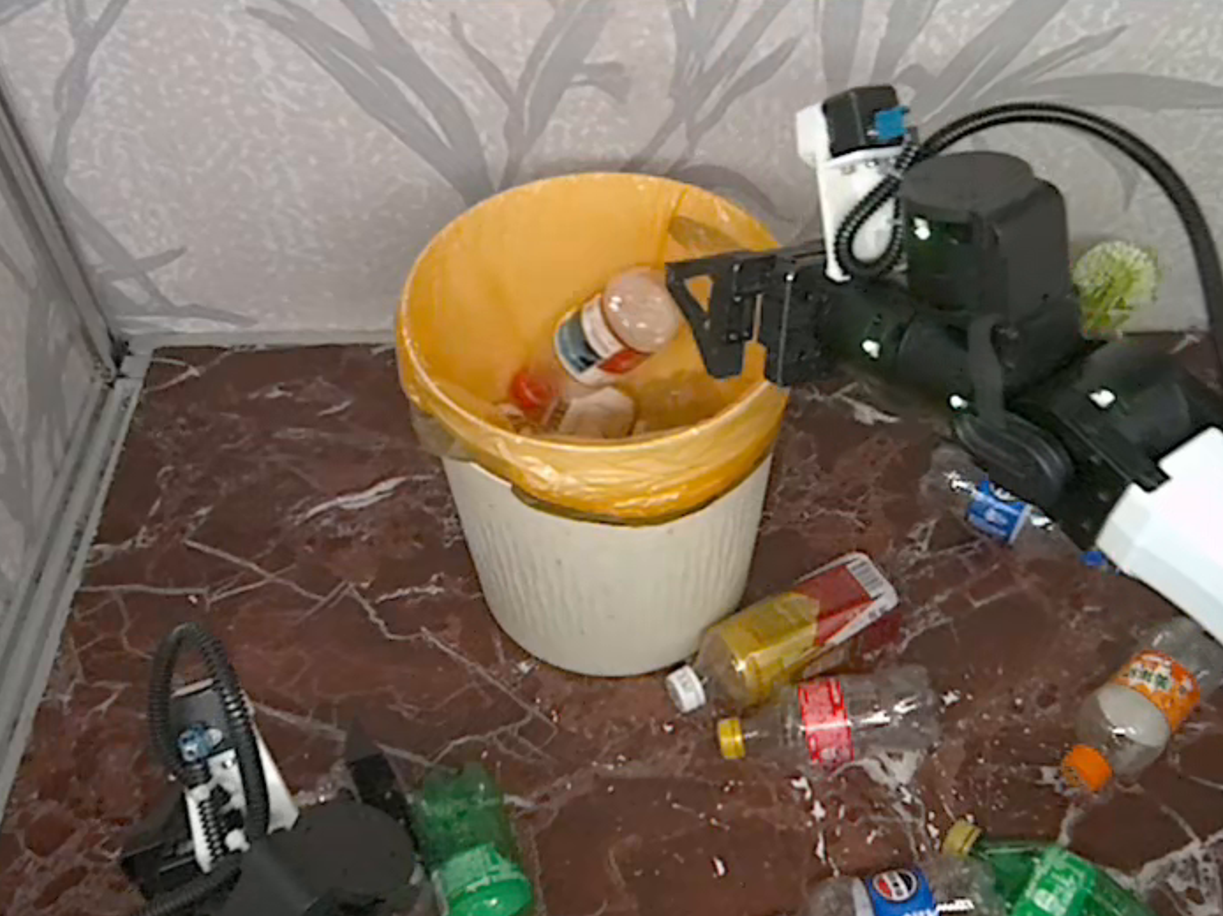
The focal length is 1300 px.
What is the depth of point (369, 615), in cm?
104.3
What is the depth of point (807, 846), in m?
0.916
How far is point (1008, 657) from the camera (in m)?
1.017
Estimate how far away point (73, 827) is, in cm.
92.6
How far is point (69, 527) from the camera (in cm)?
112.7
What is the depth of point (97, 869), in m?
0.910
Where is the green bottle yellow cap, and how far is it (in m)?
(462, 811), 0.876 m
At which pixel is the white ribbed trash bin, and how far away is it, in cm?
(575, 592), 90.3 cm
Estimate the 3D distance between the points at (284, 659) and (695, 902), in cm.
37.3
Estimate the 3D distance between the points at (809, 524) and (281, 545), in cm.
44.5
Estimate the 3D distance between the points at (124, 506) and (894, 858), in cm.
69.9
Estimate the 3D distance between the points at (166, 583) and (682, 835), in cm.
47.1
